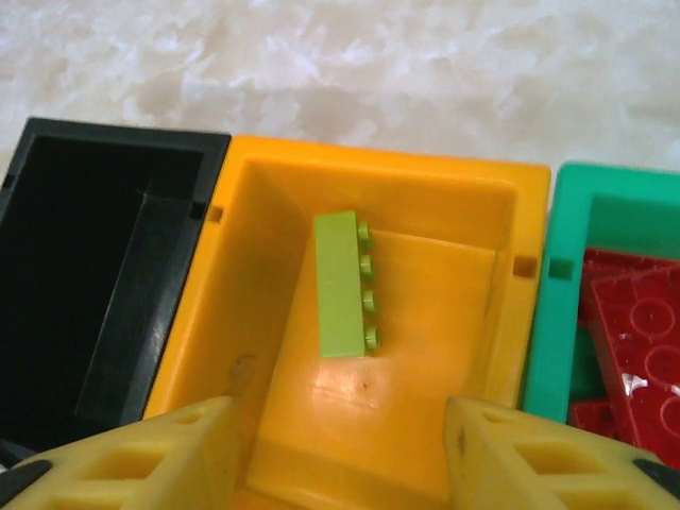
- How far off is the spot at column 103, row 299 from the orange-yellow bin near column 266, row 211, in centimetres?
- Around 14.1 centimetres.
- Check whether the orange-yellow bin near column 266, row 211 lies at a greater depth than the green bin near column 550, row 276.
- Yes.
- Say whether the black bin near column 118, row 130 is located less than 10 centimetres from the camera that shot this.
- No.
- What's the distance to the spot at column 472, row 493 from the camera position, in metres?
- Around 0.077 metres.
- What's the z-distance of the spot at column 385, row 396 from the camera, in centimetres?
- Around 20.2 centimetres.
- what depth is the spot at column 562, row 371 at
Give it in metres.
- Around 0.116 metres.
